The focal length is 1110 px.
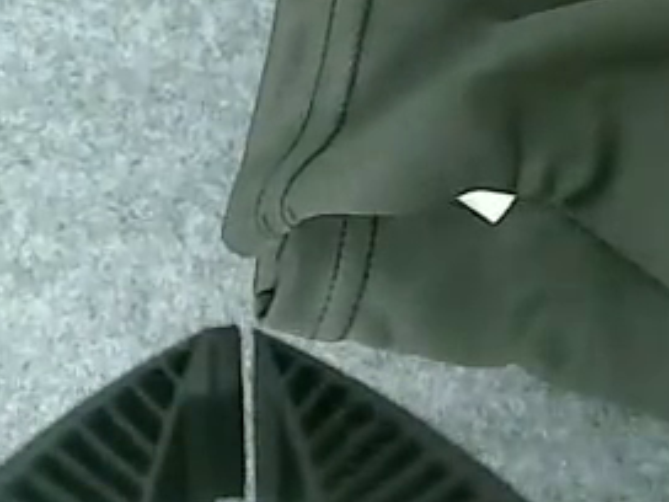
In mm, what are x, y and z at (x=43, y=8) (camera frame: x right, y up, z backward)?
(-62, 52, -232)

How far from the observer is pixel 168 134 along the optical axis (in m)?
0.24

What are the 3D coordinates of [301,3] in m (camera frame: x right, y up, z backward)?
(-0.007, 0.053, -0.233)

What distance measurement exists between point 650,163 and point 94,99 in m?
0.12

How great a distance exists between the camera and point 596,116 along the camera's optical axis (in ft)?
0.77

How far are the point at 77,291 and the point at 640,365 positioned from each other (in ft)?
0.41

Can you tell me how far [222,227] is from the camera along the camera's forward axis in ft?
0.80

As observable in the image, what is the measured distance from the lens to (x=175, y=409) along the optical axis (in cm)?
11.9

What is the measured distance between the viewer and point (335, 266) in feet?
0.78

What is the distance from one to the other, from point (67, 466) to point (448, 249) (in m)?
0.14

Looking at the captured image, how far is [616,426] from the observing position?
0.26 meters

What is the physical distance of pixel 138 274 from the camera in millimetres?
244

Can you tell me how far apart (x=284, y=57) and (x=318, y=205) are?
1.29 inches

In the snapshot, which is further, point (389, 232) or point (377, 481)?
point (389, 232)

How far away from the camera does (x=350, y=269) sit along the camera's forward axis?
0.24 m

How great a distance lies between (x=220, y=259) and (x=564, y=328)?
0.08m

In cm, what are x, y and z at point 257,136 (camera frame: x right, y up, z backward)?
(-1.7, 2.5, -23.8)

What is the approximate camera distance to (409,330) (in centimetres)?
24.3

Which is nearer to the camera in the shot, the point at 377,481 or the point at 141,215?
the point at 377,481
